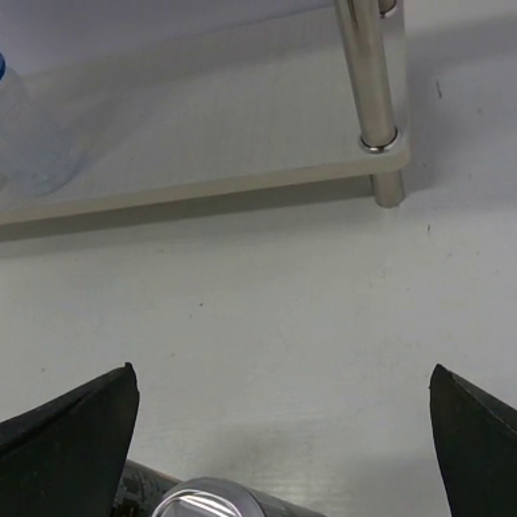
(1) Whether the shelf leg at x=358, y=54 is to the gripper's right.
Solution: yes
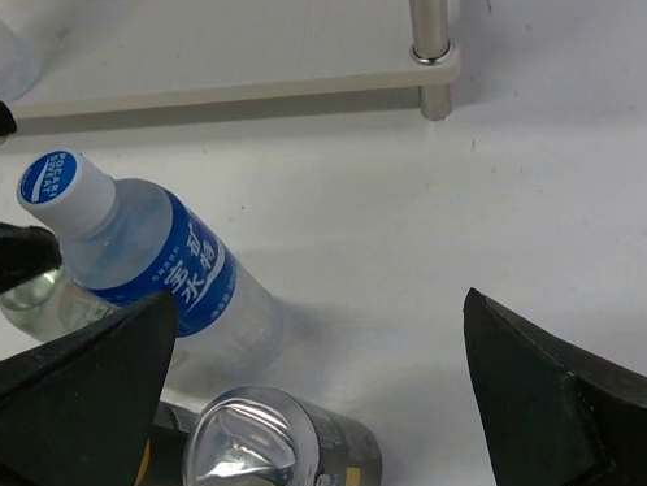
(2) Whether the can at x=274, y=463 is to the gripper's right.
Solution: no
